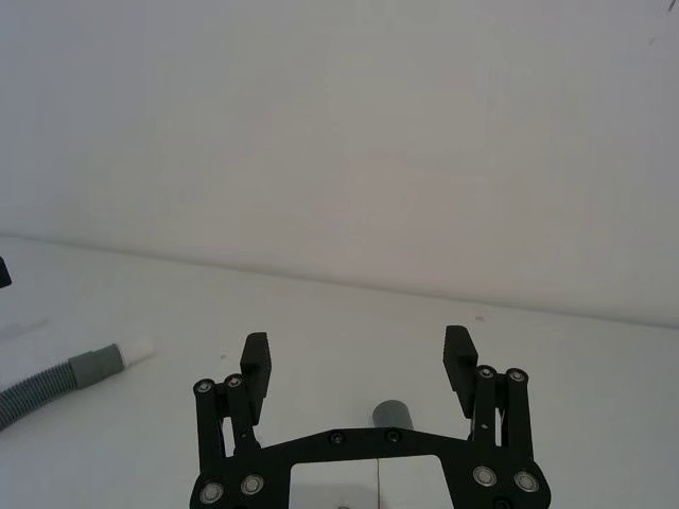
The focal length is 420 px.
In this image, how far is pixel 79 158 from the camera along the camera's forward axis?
19.79 inches

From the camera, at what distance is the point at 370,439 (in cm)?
11.6

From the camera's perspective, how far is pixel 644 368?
391 mm

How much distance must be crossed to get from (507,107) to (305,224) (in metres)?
0.247

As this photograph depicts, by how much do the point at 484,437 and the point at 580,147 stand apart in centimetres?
37.1

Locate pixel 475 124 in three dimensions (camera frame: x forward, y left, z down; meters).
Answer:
(0.405, -0.131, -0.127)

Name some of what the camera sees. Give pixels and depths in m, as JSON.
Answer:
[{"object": "plain cuff", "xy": [393, 415], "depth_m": 0.295}]

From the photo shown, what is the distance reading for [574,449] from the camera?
12.28 inches

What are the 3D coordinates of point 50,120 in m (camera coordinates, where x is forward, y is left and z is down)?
(0.483, 0.341, -0.157)

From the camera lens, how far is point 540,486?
0.332 ft

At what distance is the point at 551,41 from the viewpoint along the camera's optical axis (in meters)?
0.361

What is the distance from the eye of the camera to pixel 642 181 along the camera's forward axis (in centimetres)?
40.5

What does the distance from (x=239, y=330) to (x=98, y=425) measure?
144 millimetres

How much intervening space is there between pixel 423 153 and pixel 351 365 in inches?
8.82

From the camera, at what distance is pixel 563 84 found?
0.376m

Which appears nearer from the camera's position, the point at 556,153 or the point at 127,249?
the point at 556,153

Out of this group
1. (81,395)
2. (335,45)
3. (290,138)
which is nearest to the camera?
(81,395)

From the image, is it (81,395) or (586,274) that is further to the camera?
(586,274)
